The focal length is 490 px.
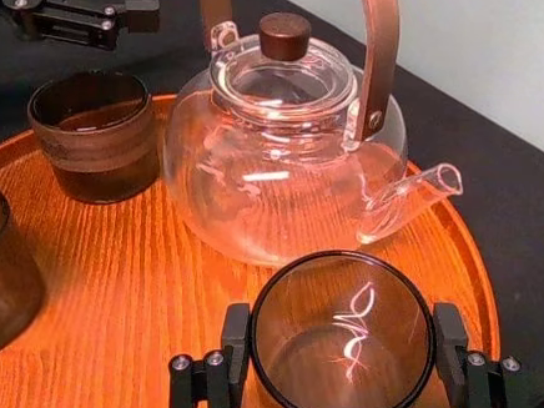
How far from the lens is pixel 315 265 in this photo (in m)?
0.191

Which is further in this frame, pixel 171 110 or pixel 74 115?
pixel 74 115

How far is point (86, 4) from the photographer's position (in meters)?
0.278

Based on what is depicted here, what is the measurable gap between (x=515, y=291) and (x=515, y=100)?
0.183 metres

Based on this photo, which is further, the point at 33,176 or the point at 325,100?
the point at 33,176

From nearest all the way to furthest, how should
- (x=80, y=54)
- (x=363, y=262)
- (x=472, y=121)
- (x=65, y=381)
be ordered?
(x=363, y=262)
(x=65, y=381)
(x=472, y=121)
(x=80, y=54)

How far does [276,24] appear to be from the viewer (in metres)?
0.244

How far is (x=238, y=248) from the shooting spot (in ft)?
0.883

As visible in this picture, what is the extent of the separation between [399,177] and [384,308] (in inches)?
3.59

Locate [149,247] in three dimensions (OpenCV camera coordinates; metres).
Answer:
(-0.071, 0.025, 0.300)

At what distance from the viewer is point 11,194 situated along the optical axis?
0.334 meters

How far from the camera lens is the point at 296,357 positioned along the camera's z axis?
0.672 feet

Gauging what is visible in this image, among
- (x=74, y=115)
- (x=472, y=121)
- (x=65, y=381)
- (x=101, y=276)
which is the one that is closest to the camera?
(x=65, y=381)

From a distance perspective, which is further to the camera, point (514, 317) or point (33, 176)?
point (33, 176)

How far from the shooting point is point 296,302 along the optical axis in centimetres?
19.9

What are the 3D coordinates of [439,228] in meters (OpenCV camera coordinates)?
(0.106, 0.016, 0.304)

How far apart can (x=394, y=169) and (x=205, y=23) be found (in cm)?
13.9

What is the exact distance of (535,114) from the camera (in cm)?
36.9

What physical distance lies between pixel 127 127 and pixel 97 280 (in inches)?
3.46

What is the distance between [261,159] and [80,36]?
0.130 metres

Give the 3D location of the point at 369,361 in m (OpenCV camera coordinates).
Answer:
(0.040, 0.064, 0.200)

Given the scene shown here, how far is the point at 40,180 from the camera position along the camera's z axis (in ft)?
1.130

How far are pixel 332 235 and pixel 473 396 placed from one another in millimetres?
125
